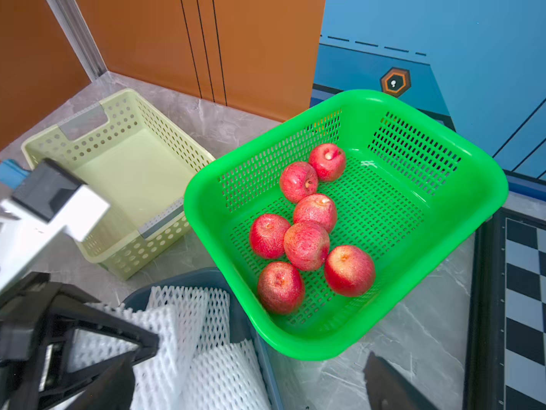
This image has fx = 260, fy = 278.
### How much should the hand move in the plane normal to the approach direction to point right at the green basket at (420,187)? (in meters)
The in-plane displacement from the gripper axis to the green basket at (420,187) amounts to 0.276 meters right and 0.050 meters down.

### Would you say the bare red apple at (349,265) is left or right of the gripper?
The bare red apple at (349,265) lies to the gripper's right.

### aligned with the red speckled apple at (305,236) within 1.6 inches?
No

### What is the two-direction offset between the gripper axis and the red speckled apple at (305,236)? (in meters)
Aligning the claw with the red speckled apple at (305,236) in gripper coordinates takes 0.065 meters right and 0.066 meters down.

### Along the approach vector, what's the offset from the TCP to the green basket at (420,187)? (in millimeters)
Depth-wise, along the approach, the green basket at (420,187) lies in front of the fingers by 343 millimeters.

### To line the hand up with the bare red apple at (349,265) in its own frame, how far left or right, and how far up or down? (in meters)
The sideways and vertical offset from the gripper's axis to the bare red apple at (349,265) is 0.116 meters right and 0.092 meters down.

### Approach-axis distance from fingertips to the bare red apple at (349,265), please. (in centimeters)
The gripper's remaining advance to be level with the bare red apple at (349,265) is 19.6 centimeters.

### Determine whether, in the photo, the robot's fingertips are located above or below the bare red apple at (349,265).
The robot's fingertips appear below the bare red apple at (349,265) in the photo.

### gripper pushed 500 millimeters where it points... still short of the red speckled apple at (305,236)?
No

